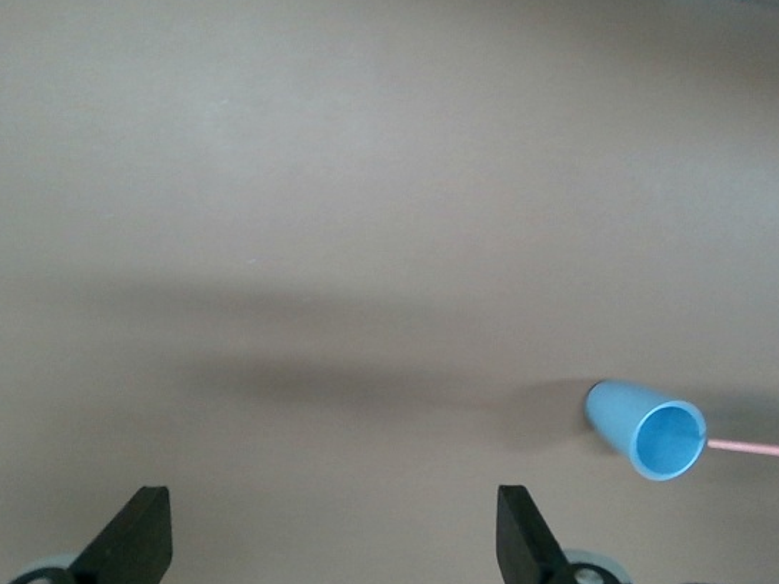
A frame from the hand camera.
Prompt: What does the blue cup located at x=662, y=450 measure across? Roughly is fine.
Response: 7 cm

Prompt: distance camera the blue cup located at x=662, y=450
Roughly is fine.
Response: 55 cm

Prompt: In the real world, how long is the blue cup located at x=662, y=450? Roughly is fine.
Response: 11 cm

